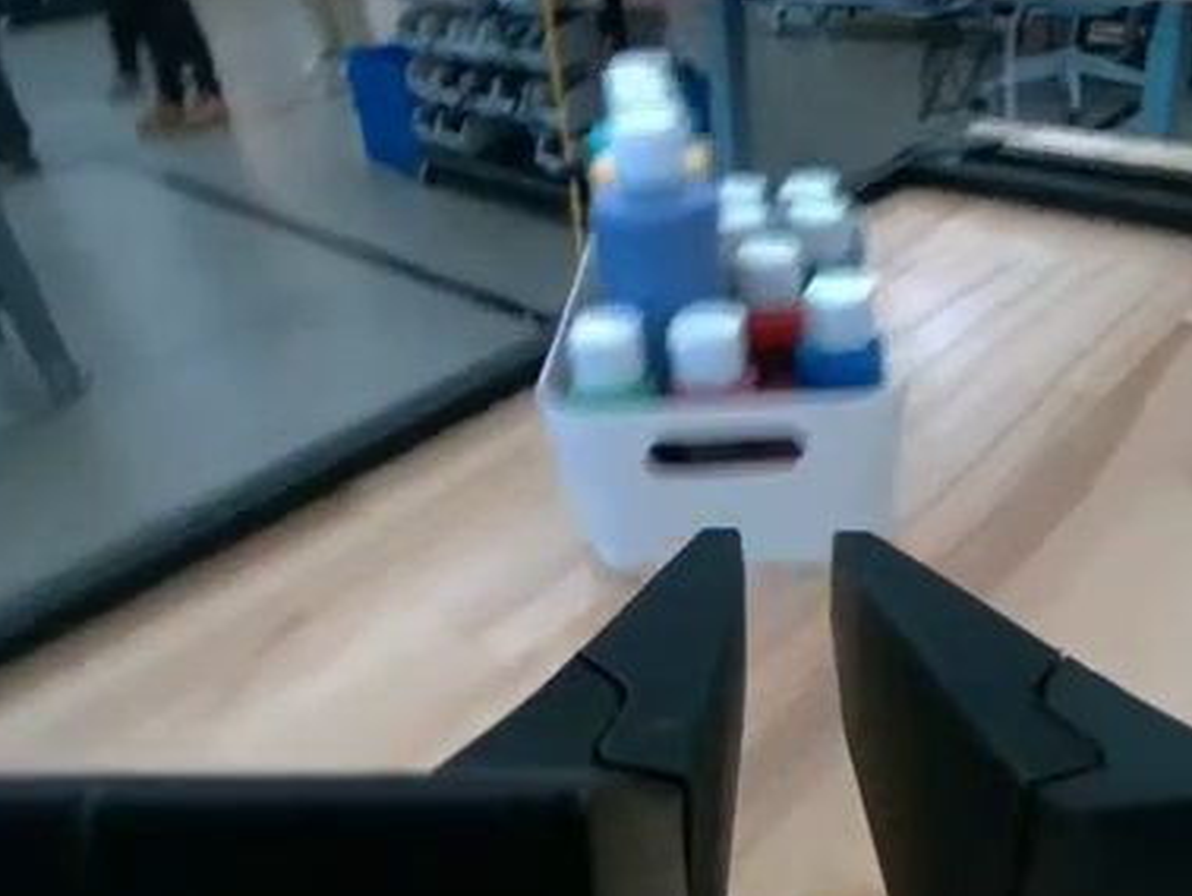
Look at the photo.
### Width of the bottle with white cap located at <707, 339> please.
About 2.8 cm.

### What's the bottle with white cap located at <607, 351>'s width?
About 3.0 cm.

